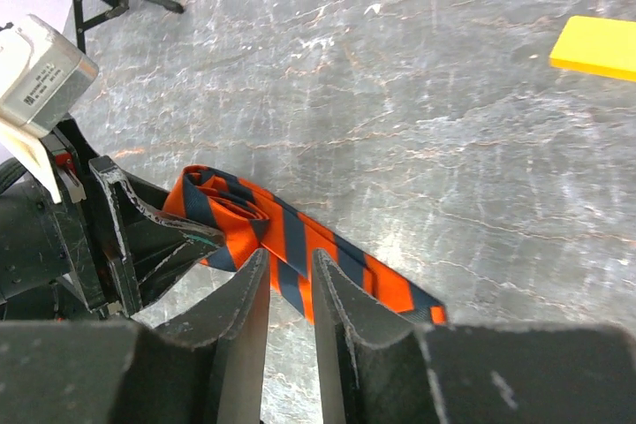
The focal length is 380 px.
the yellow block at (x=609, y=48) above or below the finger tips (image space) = Above.
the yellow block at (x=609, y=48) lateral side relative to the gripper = Right.
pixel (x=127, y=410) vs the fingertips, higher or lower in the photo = Lower.
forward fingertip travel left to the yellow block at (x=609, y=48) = 11.6 centimeters.
